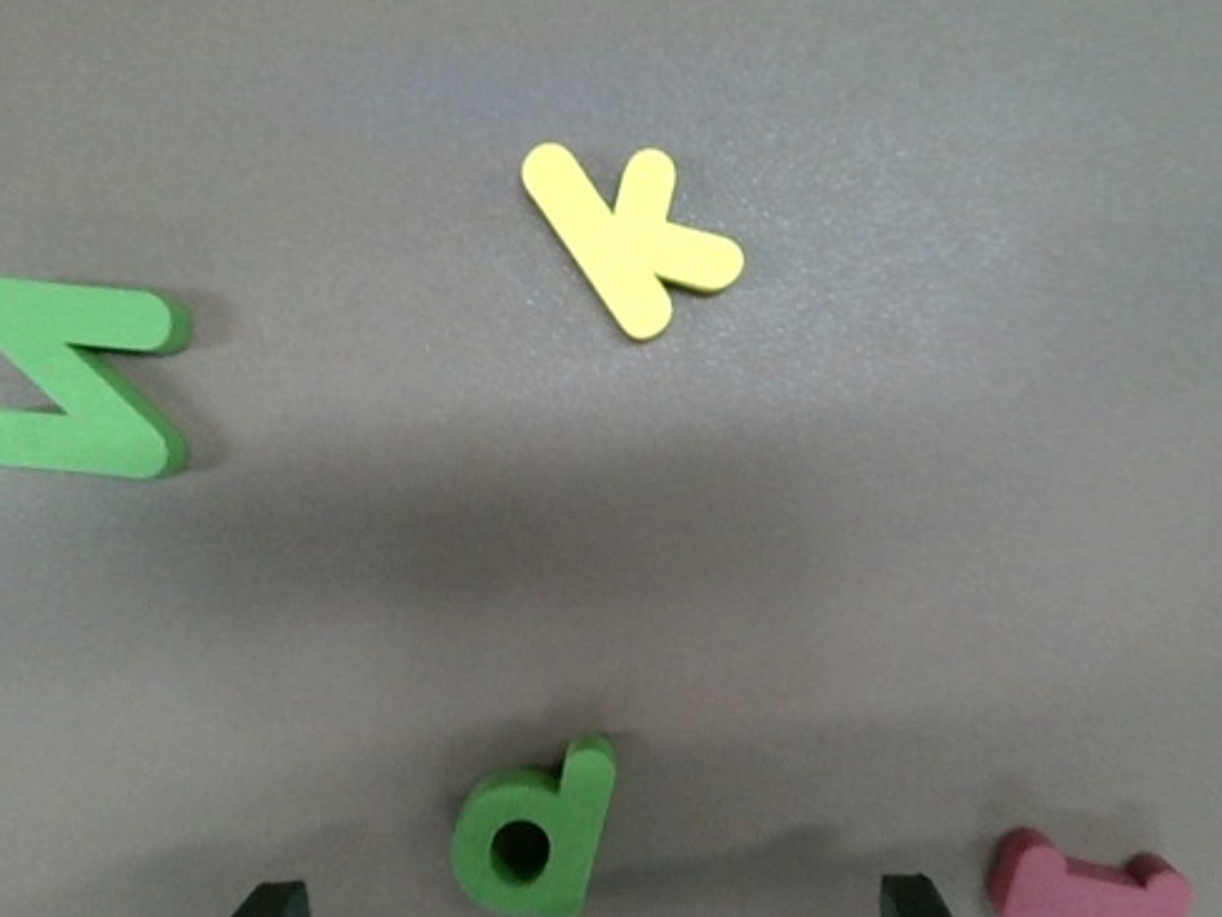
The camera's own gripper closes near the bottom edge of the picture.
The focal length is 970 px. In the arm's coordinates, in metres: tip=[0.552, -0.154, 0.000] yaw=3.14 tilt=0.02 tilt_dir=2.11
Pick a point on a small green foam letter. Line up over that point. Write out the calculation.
Small green foam letter: at (524, 845)
Going straight down, the gripper lands at: (597, 894)
Gap right in the image ≈ -0.013 m
Gap up in the image ≈ 0.006 m
Image right, in the arm's axes = (cos(yaw), sin(yaw)) = (cos(3.14), sin(3.14)) = (-1.000, 0.002)
Image up, in the arm's axes = (-sin(yaw), cos(yaw)) = (-0.002, -1.000)
Move = gap right × image right + gap up × image up = -0.013 × (-1.000, 0.002) + 0.006 × (-0.002, -1.000) = (0.013, -0.006) m
Target = tip + move = (0.552, -0.154) + (0.013, -0.006) = (0.565, -0.160) m
Distance to move = √(0.013² + (-0.006)²) = 0.014 m
Lined up before the move (within 0.02 m)? 0.014 < 0.02, so yes
